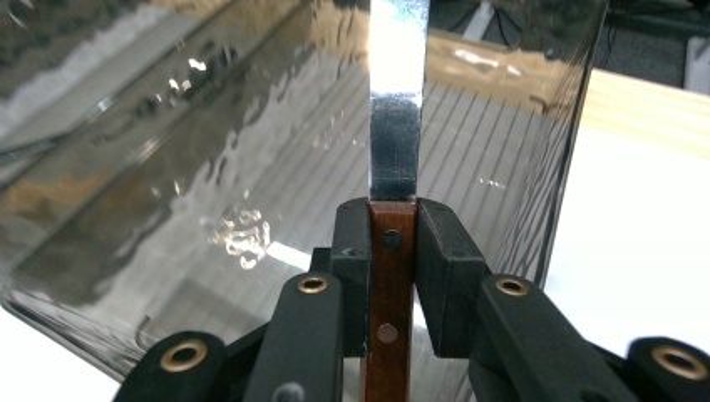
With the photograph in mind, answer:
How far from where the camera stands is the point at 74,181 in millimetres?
236

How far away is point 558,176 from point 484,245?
6.7 cm

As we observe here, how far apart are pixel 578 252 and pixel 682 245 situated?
0.054 meters

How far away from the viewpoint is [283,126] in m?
0.253

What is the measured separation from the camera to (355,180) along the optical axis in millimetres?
227

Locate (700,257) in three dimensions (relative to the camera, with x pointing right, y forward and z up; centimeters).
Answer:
(18.0, 18.9, -2.9)

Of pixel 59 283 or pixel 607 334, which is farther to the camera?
pixel 59 283

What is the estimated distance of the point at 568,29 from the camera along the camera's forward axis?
20.8 cm

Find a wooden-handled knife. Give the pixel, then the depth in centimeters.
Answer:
(394,168), 9.1 centimeters

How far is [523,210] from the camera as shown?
0.190 m

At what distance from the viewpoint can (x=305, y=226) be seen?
212 mm

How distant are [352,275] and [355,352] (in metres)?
0.016

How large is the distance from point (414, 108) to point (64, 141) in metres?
0.277

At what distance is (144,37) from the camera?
317mm

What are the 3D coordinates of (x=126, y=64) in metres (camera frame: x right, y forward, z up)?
(-0.188, 0.298, 0.112)

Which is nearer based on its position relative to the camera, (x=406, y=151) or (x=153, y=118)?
(x=406, y=151)

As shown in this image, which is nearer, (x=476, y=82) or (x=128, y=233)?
(x=128, y=233)

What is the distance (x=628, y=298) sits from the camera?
180 millimetres
